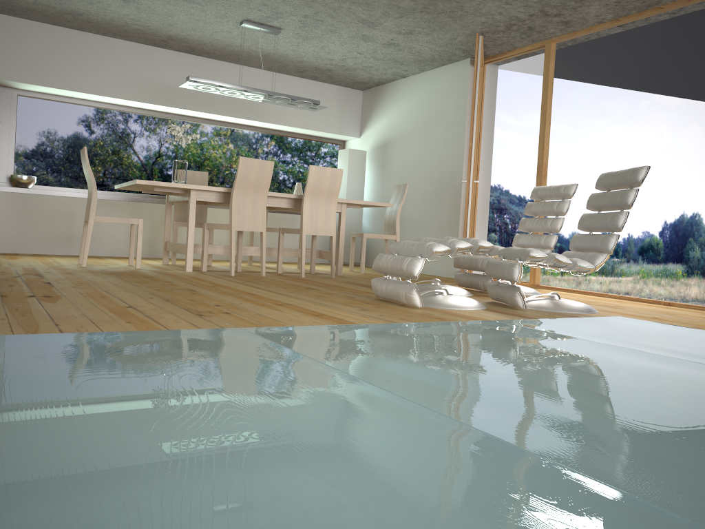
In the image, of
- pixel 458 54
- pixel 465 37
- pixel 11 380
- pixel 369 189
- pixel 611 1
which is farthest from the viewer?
pixel 369 189

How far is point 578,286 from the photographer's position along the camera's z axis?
562cm

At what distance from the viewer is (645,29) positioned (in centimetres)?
516

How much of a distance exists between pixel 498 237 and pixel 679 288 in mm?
16574

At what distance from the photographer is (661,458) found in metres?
1.22

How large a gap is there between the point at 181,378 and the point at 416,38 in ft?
17.5

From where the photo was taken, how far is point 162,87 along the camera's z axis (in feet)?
23.5

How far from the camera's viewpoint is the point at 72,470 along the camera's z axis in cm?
99

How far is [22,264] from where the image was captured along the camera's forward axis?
5.01 meters

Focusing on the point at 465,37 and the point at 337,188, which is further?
the point at 465,37

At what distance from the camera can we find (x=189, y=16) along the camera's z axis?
597 centimetres

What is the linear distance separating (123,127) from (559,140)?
16.4 feet

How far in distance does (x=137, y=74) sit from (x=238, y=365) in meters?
6.06

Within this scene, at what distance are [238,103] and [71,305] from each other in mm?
5223

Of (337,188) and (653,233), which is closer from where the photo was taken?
(653,233)

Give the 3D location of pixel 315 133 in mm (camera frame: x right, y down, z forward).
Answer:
(-509, -1560, 8436)

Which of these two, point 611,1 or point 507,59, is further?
point 507,59

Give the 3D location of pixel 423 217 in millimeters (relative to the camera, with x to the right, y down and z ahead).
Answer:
(856, -347, 7333)

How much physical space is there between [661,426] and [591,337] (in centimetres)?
144

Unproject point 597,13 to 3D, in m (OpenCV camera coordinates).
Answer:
(2.12, -2.01, 5.27)

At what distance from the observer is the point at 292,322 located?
2739mm

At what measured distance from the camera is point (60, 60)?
6565 mm

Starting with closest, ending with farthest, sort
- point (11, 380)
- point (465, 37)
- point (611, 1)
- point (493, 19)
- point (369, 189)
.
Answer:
point (11, 380) < point (611, 1) < point (493, 19) < point (465, 37) < point (369, 189)
